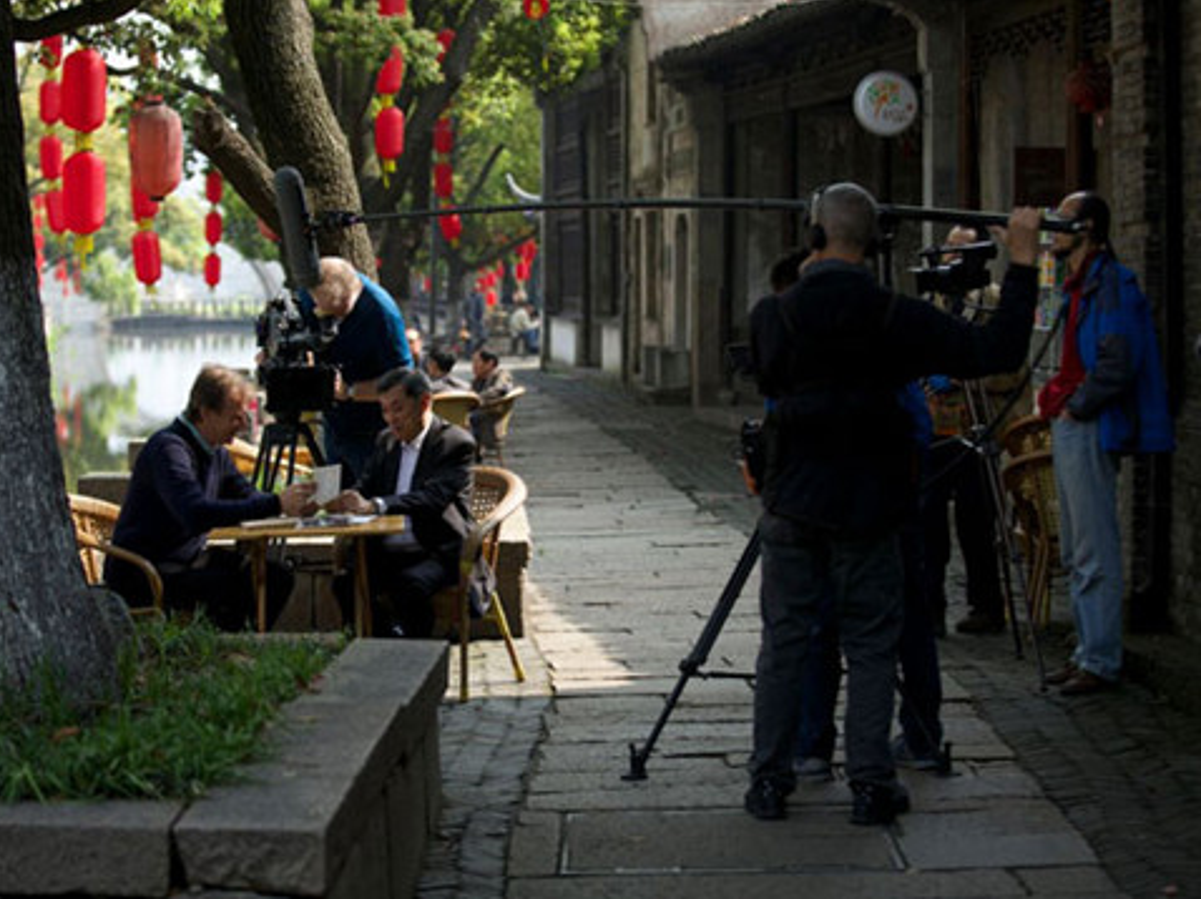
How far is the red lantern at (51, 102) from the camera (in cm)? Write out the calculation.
Edges: (49, 79), (49, 125)
Physical size ≈ 39.2 cm
Size in pixels = 125 − 79 = 46 px
Focal length ≈ 2210 px
Depth = focal length × physical size ÷ size in pixels = 2210 × 39.2 ÷ 46 = 1883.3 cm
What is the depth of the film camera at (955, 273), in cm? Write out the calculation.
Edges: (914, 267), (996, 256)
Physical size ≈ 25.5 cm
Size in pixels = √((996 − 914)² + (267 − 256)²) = 83 px
Depth = focal length × physical size ÷ size in pixels = 2210 × 25.5 ÷ 83 = 679.0 cm
